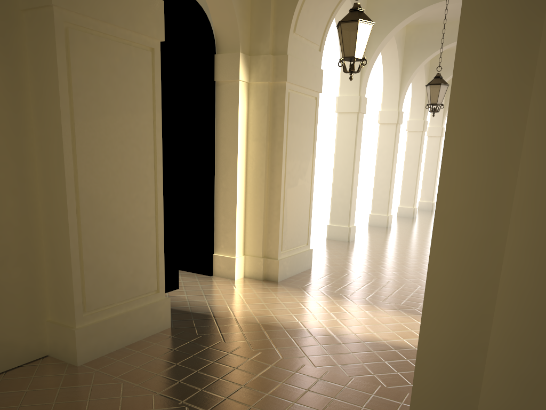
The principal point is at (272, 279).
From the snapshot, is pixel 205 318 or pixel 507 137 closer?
pixel 507 137

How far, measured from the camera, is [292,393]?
15.6 ft

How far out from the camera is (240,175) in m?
8.58

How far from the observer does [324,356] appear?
5659 millimetres

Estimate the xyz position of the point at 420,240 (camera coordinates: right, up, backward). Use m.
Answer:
(4.56, 1.20, -14.39)

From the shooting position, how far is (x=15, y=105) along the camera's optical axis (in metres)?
4.59

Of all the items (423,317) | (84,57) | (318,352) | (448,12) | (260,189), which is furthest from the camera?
(448,12)

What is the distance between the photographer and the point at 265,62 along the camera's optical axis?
317 inches

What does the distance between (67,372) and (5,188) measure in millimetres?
1985

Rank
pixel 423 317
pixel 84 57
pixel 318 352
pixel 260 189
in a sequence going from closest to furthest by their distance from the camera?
pixel 423 317, pixel 84 57, pixel 318 352, pixel 260 189

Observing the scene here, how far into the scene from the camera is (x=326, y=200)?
2637cm

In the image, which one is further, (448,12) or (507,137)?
(448,12)

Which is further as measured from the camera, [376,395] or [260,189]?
[260,189]

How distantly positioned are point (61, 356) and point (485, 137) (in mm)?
4719

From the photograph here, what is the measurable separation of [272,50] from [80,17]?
425 centimetres

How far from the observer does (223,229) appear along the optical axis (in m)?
8.89

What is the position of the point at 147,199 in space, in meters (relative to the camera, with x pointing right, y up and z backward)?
(-1.53, 0.97, -5.70)

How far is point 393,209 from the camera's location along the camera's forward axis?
2326 centimetres

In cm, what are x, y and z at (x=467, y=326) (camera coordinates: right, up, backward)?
(126, -30, -302)

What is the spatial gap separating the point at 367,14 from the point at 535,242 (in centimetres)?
1238

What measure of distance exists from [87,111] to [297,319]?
3.88 metres

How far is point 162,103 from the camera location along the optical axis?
7164 millimetres

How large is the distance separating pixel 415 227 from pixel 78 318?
1431 centimetres
